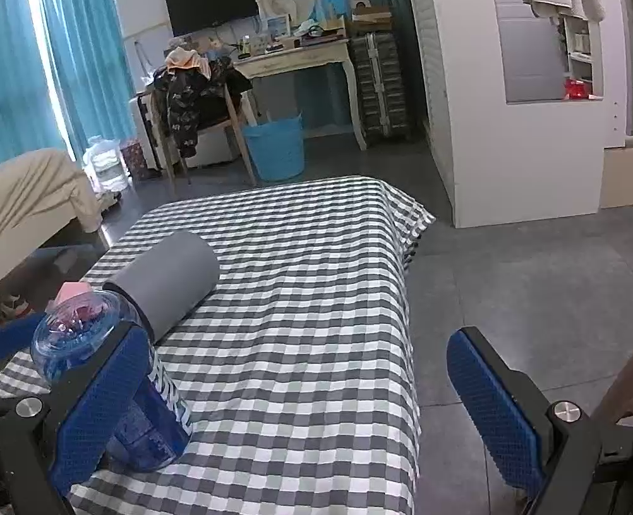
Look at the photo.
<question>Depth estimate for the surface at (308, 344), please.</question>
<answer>11.6 inches</answer>
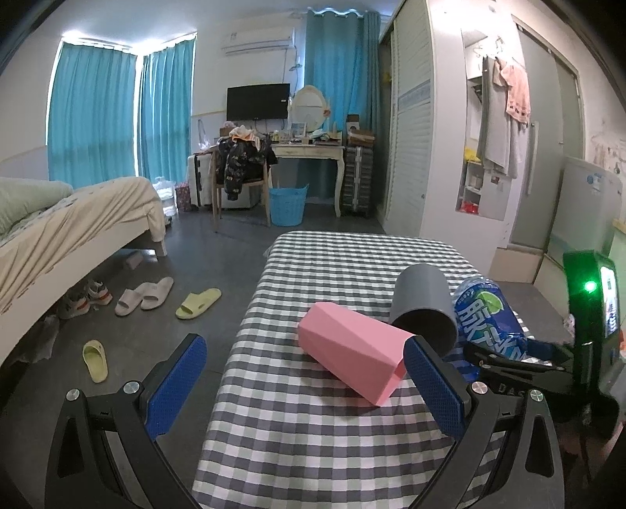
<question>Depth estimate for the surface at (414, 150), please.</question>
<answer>48.5 inches</answer>
